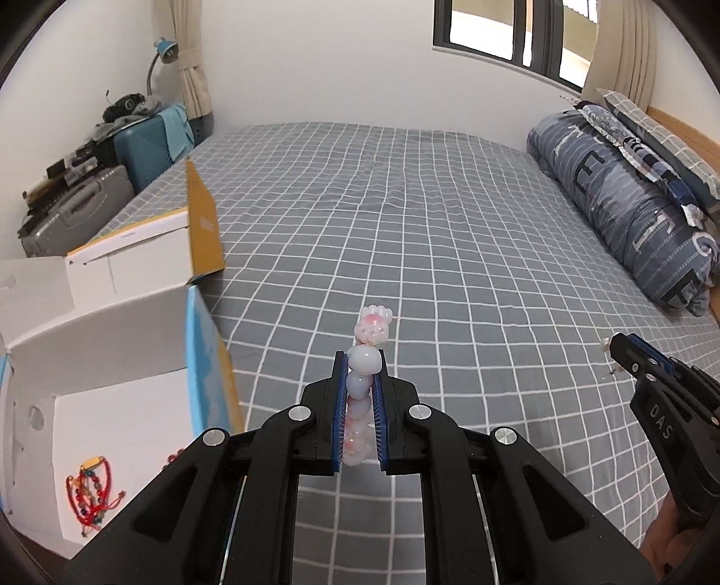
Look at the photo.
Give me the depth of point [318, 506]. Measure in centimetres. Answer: 19.1 centimetres.
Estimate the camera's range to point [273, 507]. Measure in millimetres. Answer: 42 millimetres.
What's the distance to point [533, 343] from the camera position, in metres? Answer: 0.322 metres.
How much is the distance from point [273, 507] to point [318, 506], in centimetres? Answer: 20.7 centimetres.
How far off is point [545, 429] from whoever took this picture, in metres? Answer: 0.233 metres.
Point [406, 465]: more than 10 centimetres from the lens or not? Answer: No.
